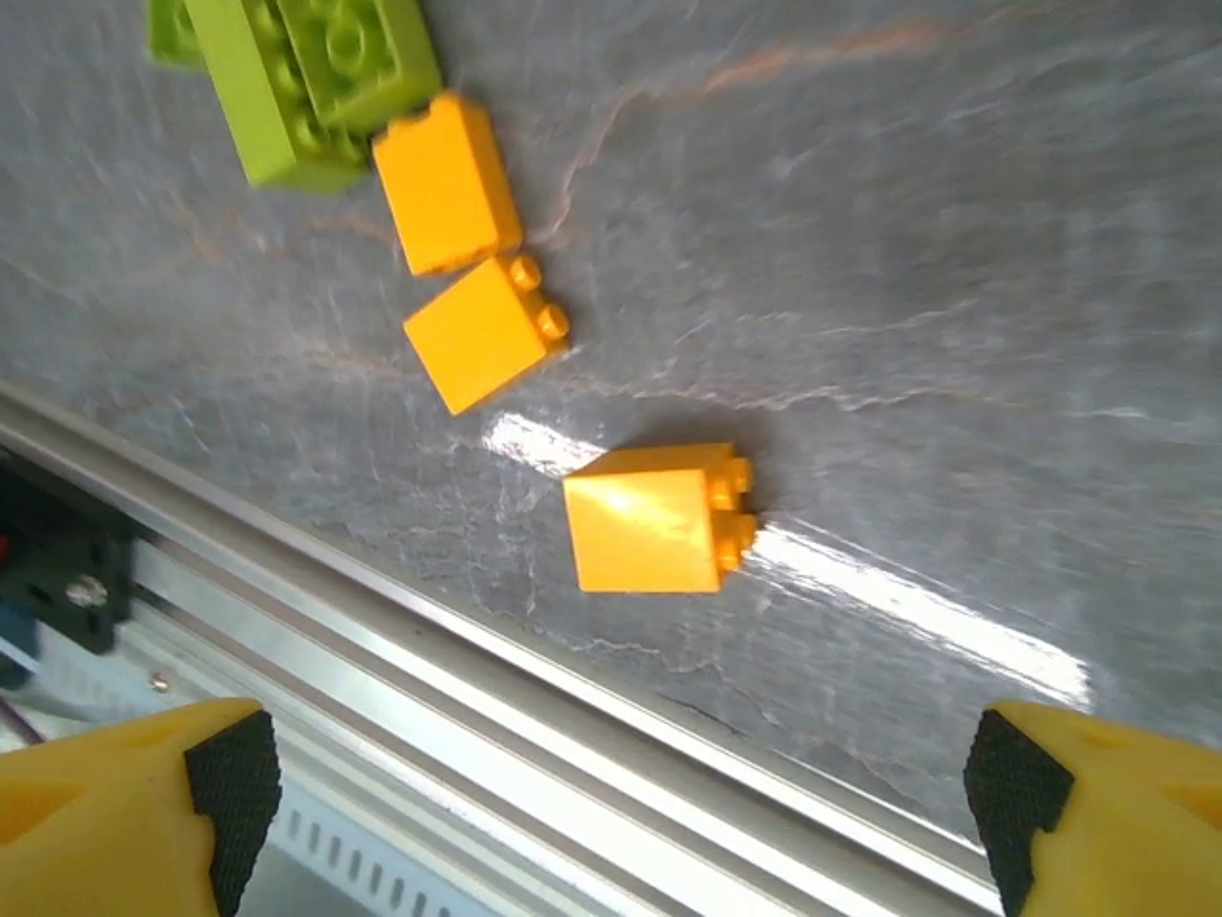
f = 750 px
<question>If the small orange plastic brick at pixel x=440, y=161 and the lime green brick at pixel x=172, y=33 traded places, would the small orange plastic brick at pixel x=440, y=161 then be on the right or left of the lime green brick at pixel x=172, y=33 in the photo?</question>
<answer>left</answer>
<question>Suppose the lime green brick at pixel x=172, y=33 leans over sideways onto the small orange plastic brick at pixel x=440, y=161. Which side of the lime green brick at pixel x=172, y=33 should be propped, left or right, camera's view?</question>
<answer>right</answer>
